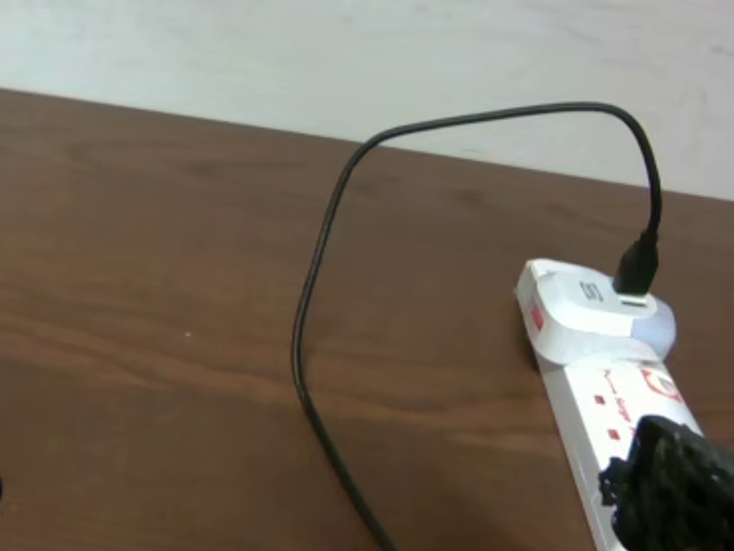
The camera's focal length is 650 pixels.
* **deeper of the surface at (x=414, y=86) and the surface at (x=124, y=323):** the surface at (x=414, y=86)
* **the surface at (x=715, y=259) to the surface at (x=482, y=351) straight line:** 26.6 centimetres
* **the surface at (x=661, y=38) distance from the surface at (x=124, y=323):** 48.9 centimetres
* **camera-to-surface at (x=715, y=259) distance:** 54.3 centimetres
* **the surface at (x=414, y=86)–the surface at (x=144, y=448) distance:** 41.6 centimetres
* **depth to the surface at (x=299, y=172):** 54.0 centimetres
